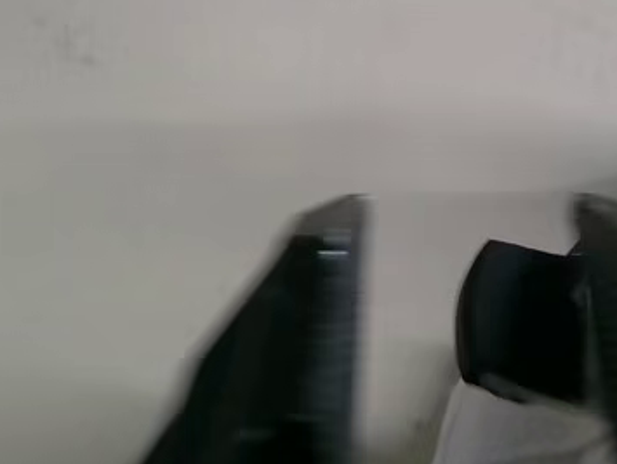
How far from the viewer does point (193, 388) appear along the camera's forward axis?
0.231 feet

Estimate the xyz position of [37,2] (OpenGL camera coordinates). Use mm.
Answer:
(-76, 65, -200)

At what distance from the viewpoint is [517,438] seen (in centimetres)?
9.7

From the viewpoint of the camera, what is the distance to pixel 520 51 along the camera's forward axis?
0.206 meters

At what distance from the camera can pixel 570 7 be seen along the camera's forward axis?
0.716ft

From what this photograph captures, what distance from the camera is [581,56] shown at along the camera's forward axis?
207 millimetres

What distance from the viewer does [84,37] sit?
195 millimetres

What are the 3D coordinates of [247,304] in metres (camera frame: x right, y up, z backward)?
(-0.006, -0.008, -0.076)

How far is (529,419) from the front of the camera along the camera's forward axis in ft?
0.320

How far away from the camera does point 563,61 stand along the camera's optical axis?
0.205 m

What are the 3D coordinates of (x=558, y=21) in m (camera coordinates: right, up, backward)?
(0.083, 0.070, -0.214)

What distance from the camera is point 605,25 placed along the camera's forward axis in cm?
21.5
